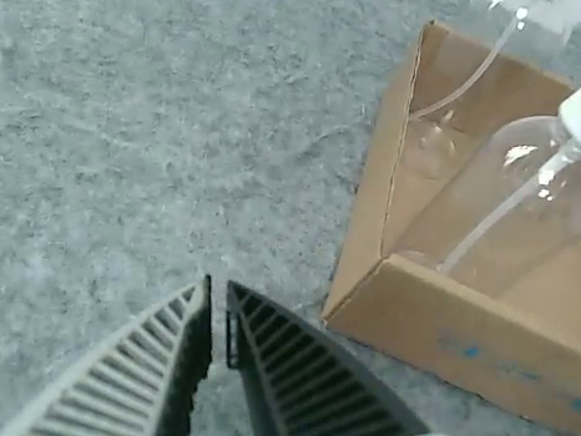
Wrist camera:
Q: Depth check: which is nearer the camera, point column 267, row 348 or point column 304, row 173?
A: Point column 267, row 348
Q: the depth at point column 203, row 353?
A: 4.7 in
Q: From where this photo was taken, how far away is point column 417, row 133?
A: 11.8 in
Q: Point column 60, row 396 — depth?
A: 3.5 in
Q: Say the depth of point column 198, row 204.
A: 9.4 in
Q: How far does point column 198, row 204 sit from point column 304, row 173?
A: 2.2 in
